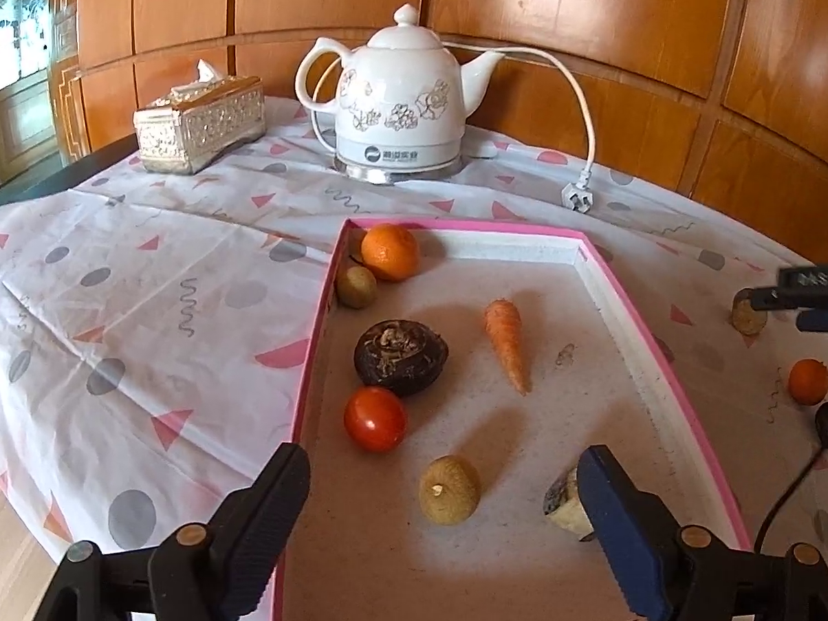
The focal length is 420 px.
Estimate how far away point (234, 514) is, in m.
0.08
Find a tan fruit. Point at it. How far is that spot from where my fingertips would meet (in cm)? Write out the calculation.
Where the fingertips would meet: at (440, 444), depth ≈ 13.1 cm
Tan fruit: at (450, 489), depth ≈ 15.5 cm
Forward = object depth - fingertip depth = 15.5 - 13.1 = 2.4 cm
Right of the fingertips ≈ 0.3 cm
Down from the fingertips ≈ 2.5 cm
Straight-line distance = √(forward² + right² + down²) = √(2.4² + 0.3² + 2.5²) = 3.5 cm
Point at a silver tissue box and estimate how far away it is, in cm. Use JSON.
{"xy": [197, 122], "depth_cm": 41.4}
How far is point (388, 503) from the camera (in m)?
0.17
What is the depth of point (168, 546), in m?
0.06
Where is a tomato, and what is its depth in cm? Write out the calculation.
Location: (374, 418)
Edge pixels: (351, 395), (399, 444)
Apparent size = √((399 - 351)² + (444 - 395)²) = 69 px
True size ≈ 3.0 cm
Depth = focal length · true size / apparent size = 420 · 3.0 / 69 = 18.3 cm
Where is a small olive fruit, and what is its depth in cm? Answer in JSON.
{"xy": [355, 286], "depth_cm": 25.2}
